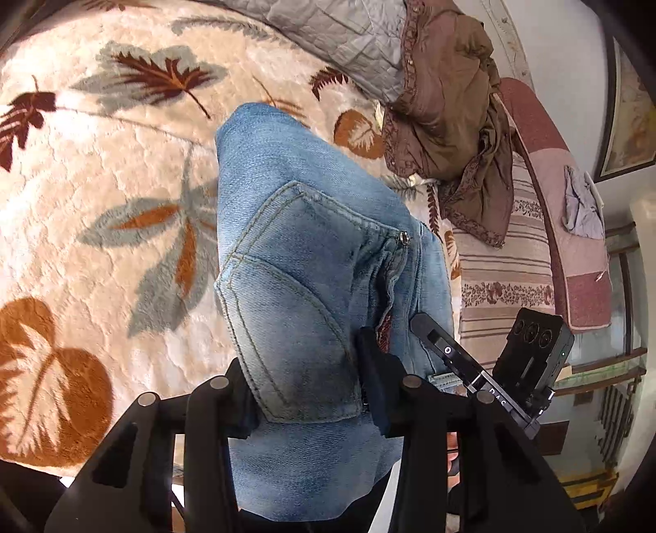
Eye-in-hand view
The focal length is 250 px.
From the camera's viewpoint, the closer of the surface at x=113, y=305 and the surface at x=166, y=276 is the surface at x=113, y=305.
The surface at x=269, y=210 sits 107 millimetres from the camera.
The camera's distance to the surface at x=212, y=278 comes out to 166 millimetres.
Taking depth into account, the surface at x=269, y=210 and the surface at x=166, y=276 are 89 millimetres apart.
